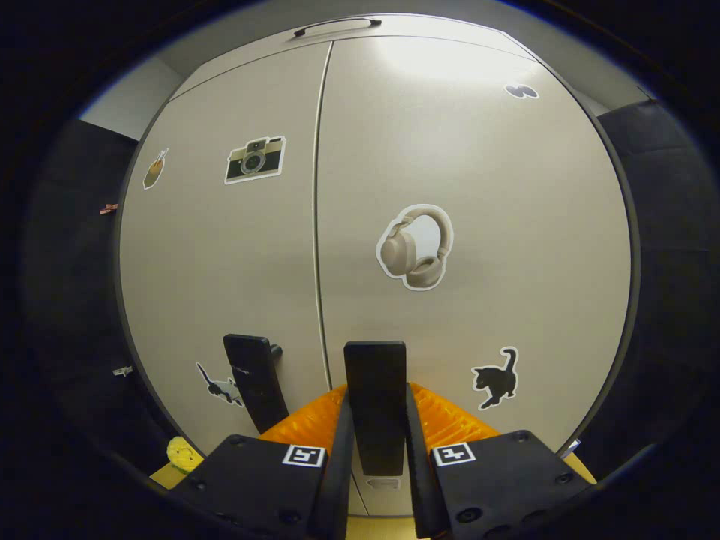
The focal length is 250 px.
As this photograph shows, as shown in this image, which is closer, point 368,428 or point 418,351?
point 368,428

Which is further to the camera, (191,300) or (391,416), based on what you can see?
(191,300)

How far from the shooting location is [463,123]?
0.123 metres

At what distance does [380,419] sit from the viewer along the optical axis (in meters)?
0.108

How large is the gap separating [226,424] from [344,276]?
22.0 centimetres

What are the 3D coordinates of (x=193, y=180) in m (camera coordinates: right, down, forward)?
(-0.139, -0.084, 0.150)

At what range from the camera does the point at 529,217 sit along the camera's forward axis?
0.122 metres

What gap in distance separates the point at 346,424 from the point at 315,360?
6.3 centimetres

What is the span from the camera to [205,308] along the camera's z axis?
155 millimetres

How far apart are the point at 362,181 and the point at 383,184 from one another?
1.3cm

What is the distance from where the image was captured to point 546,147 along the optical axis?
11.5 centimetres

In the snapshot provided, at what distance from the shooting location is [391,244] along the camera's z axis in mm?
135

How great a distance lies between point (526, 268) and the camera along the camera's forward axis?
4.89 inches

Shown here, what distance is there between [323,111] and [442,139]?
86mm

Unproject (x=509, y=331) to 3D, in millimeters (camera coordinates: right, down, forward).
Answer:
(95, 45, 128)

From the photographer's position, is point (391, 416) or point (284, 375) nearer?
point (391, 416)

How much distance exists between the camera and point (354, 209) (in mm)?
137

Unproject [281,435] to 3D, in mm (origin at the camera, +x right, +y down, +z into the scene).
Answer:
(-36, 80, 77)

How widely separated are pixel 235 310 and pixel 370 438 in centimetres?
13.0

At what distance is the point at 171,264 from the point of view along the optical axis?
156 millimetres

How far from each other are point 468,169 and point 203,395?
306 millimetres
